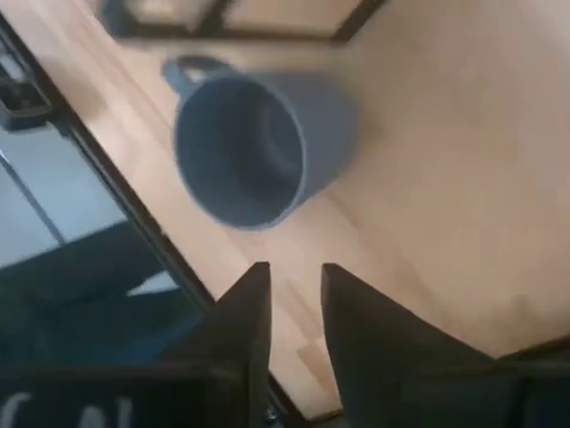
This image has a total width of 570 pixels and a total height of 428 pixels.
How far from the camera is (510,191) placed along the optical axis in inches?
9.03

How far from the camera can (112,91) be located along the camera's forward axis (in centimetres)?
36.1

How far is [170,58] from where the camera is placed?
0.310m

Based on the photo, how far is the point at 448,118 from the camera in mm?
233

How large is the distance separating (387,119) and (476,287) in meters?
0.122

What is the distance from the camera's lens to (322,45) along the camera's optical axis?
9.97 inches

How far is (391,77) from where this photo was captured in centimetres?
24.0

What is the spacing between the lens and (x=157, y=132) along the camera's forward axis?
1.144 feet

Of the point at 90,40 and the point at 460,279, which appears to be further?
the point at 90,40

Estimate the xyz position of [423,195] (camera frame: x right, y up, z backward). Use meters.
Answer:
(0.088, 0.012, -0.254)

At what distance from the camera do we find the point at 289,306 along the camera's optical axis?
33.9 cm

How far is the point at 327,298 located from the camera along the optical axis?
0.322ft

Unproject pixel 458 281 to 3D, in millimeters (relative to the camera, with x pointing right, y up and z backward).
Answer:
(113, -44, -261)

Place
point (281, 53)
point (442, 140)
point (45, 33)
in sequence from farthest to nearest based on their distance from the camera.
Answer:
point (45, 33) > point (281, 53) > point (442, 140)

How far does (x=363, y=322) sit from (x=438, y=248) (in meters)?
0.205

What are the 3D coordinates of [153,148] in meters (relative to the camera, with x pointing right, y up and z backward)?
(-0.121, 0.060, -0.357)

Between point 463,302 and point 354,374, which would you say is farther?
point 463,302

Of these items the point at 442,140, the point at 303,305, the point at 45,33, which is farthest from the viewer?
the point at 45,33

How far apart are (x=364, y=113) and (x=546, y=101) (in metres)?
0.097

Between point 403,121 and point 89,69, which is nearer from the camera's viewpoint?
point 403,121

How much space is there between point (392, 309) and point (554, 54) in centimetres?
19.4

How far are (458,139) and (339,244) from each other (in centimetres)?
10.9

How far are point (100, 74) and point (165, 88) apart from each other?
84 millimetres
